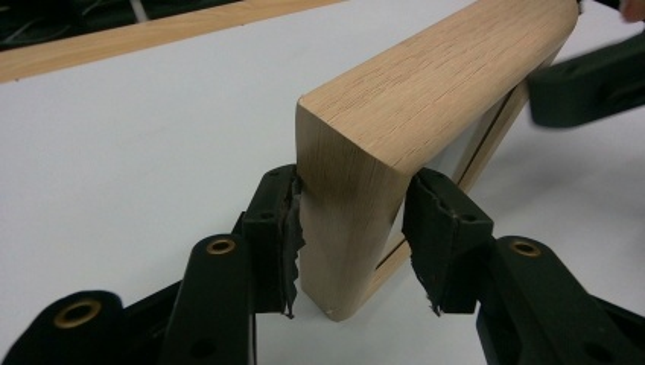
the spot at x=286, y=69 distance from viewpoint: 296 millimeters
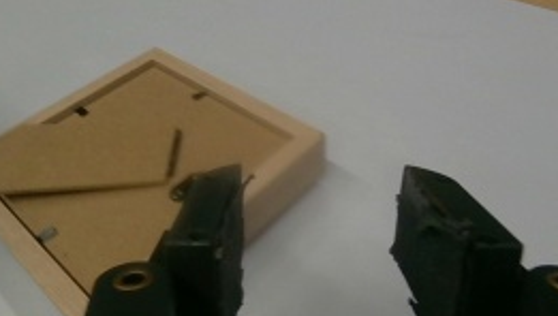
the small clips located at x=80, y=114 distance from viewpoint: 230 millimeters
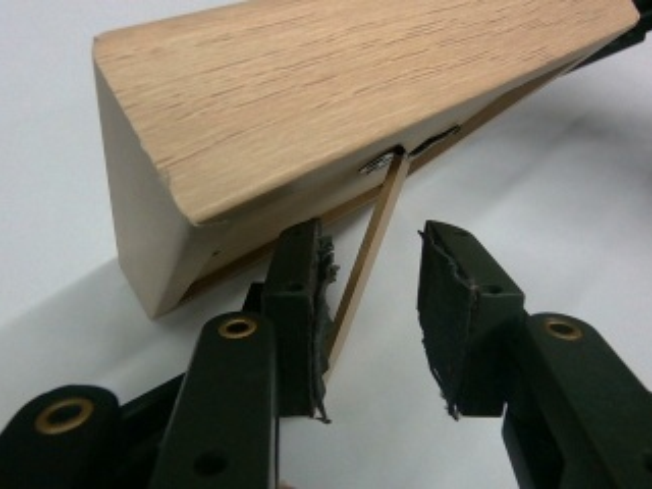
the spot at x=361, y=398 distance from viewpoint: 155 millimeters
